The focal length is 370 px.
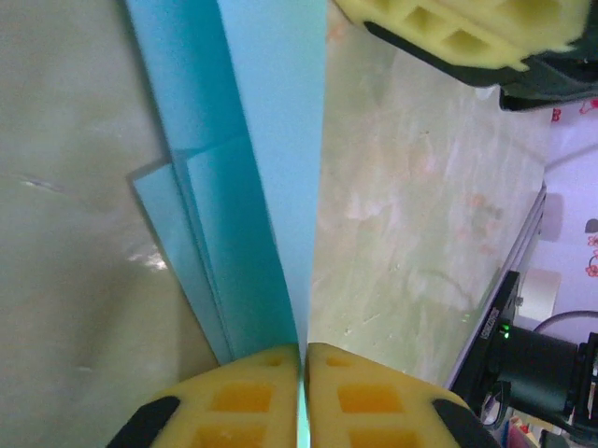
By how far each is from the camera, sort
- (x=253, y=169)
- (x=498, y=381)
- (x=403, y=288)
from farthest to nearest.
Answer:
(x=498, y=381) > (x=403, y=288) > (x=253, y=169)

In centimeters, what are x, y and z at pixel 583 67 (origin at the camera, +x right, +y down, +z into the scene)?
(6.5, -3.6, 8.3)

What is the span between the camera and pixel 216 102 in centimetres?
6.6

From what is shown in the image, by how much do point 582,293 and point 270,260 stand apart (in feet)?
2.172

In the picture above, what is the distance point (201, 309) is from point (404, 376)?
0.139ft

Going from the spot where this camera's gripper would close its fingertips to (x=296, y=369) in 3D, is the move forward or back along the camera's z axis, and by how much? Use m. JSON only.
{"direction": "back", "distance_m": 0.020}

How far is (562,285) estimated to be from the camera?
1.895 feet

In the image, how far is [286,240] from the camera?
0.087m

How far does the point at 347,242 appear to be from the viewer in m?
0.115

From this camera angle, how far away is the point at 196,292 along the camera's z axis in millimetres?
72

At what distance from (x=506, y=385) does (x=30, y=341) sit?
1.116ft

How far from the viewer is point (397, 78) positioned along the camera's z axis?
12.2 cm

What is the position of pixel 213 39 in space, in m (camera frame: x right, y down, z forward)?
(-0.015, -0.032, 0.063)

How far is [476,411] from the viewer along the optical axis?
0.975ft

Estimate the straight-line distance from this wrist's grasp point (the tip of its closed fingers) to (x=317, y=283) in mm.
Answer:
17

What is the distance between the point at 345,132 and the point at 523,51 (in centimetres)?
4.5

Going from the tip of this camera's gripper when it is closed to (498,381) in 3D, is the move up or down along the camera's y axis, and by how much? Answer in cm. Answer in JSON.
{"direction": "down", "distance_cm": 10.1}

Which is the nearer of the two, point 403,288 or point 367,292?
point 367,292

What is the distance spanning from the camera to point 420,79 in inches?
5.38

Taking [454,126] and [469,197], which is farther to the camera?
[469,197]

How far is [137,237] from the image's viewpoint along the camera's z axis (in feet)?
0.201

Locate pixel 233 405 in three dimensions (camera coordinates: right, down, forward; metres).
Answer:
(-0.013, 0.034, 0.069)

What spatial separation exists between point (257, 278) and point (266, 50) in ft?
0.156

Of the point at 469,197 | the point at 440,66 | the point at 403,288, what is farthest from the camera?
the point at 469,197

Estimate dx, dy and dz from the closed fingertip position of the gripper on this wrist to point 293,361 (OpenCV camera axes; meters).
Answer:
(-0.002, 0.000, -0.017)

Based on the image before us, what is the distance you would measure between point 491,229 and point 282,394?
0.274 meters
